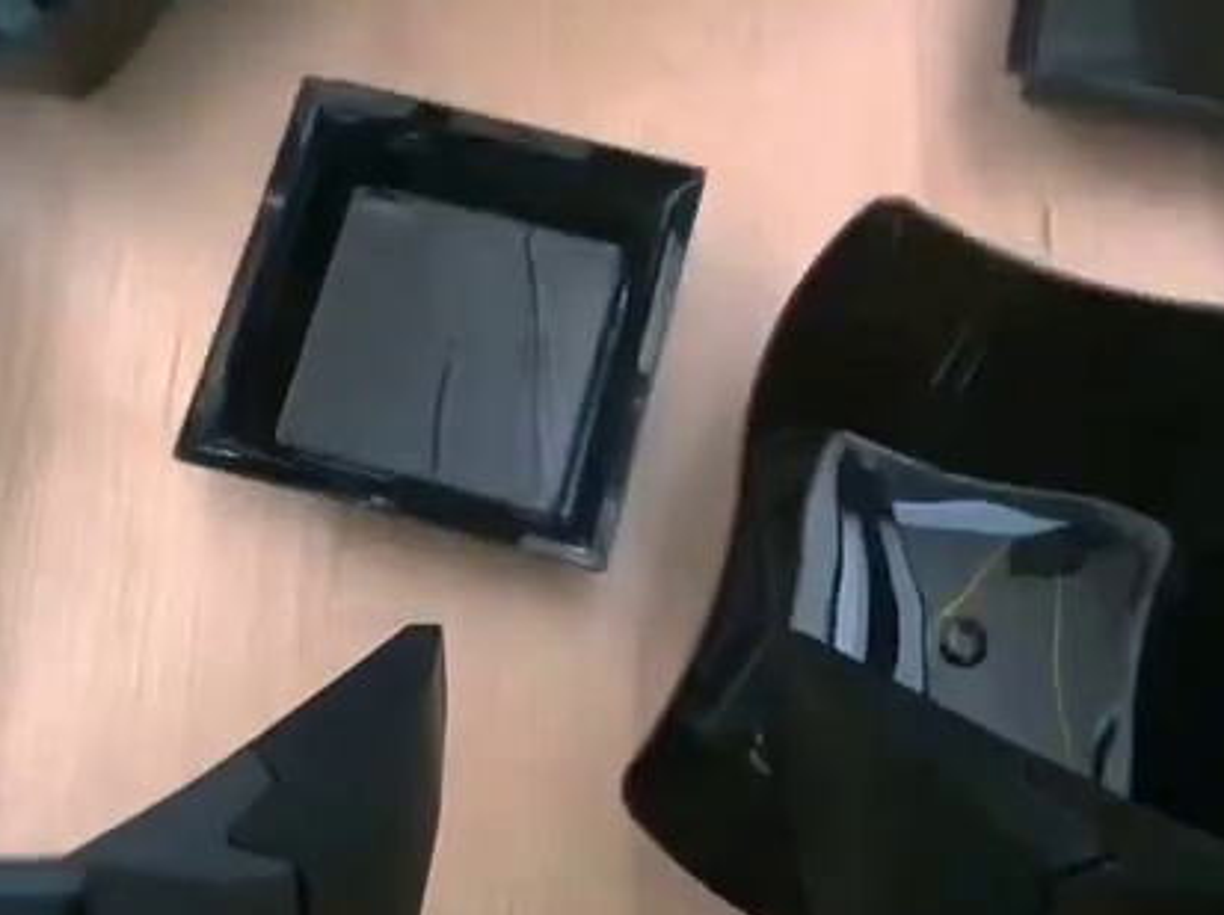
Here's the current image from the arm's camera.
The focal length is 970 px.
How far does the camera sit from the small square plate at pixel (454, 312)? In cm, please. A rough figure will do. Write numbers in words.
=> Fifteen centimetres
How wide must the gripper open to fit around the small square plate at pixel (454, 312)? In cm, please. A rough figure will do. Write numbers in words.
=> Six centimetres
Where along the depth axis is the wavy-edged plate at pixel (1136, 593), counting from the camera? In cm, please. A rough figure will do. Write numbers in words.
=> Fourteen centimetres
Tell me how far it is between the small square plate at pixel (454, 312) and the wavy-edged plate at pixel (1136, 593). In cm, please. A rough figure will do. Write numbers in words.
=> Eleven centimetres
